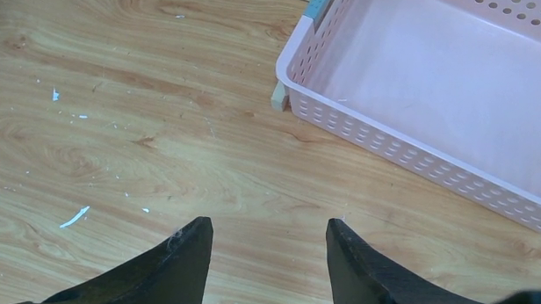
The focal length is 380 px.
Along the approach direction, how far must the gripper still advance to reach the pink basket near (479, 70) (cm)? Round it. 26 cm
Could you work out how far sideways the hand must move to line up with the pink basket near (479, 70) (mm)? 208 mm right
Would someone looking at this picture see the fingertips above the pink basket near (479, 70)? no
